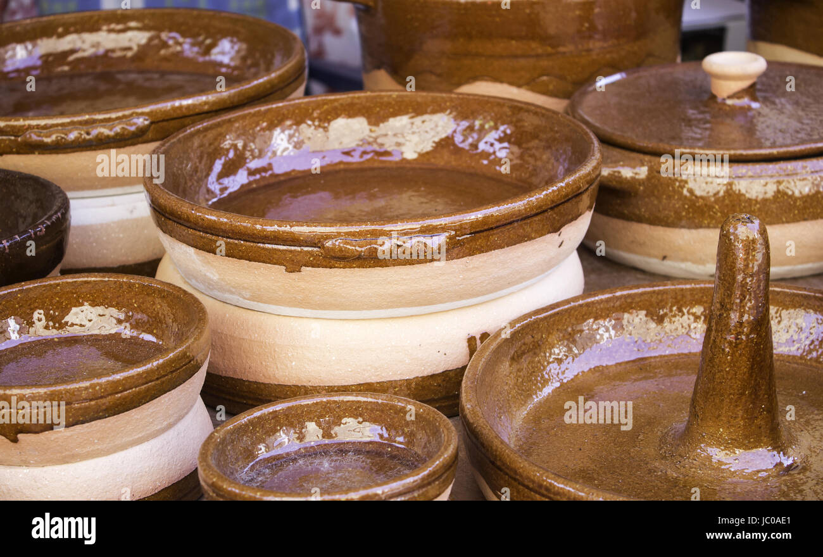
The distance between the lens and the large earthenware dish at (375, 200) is 1080 millimetres.
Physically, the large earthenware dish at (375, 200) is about 300 millimetres in length.
